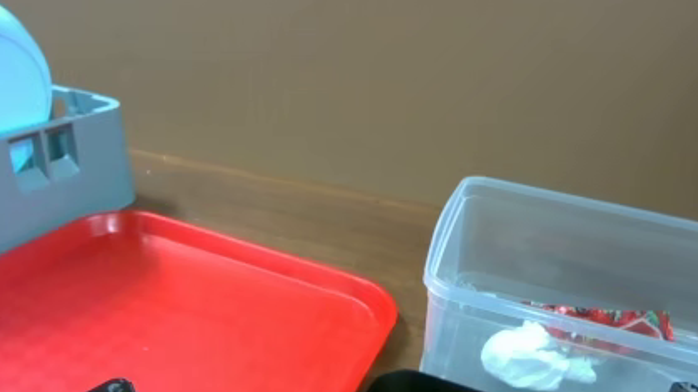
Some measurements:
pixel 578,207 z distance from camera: 41 cm
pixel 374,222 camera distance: 57 cm
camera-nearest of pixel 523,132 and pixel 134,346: Pixel 134,346
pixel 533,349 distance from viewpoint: 28 cm
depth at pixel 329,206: 60 cm
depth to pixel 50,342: 37 cm
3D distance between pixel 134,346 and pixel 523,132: 42 cm
